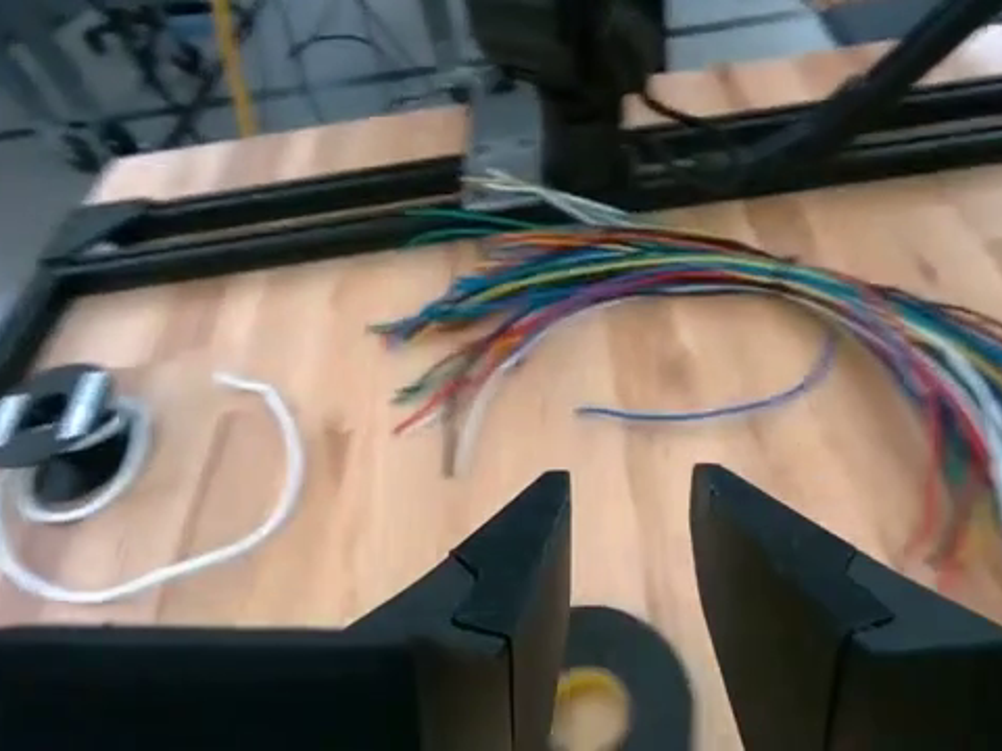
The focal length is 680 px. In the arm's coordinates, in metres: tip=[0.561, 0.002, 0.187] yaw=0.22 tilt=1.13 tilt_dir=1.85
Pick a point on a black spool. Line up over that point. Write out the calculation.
Black spool: pixel (49, 418)
Where the gripper would land: below the image
Error right in the image ≈ -0.302 m
Error up in the image ≈ 0.166 m
Image right, in the arm's axes = (cos(yaw), sin(yaw)) = (cos(0.22), sin(0.22)) = (0.976, 0.218)
Image up, in the arm's axes = (-sin(yaw), cos(yaw)) = (-0.218, 0.976)
Move = error right · image right + error up · image up = -0.302 · (0.976, 0.218) + 0.166 · (-0.218, 0.976) = (-0.331, 0.096) m
Goal = tip + move = (0.561, 0.002) + (-0.331, 0.096) = (0.230, 0.098) m
Distance to move = √((-0.331)² + 0.096²) = 0.345 m
Lined up already (within 0.02 m)? 0.345 ≥ 0.02, so no
